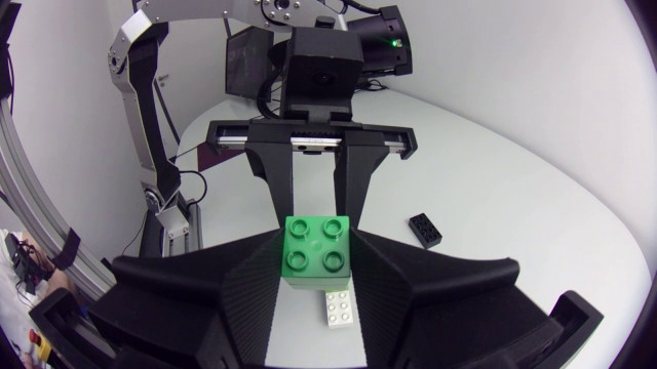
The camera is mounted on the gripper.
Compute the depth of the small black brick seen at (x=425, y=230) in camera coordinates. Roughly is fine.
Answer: Roughly 355 mm.
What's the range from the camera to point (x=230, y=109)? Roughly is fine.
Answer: Point (x=230, y=109) sits about 1217 mm away.
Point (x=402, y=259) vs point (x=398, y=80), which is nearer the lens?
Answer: Point (x=402, y=259), I think.
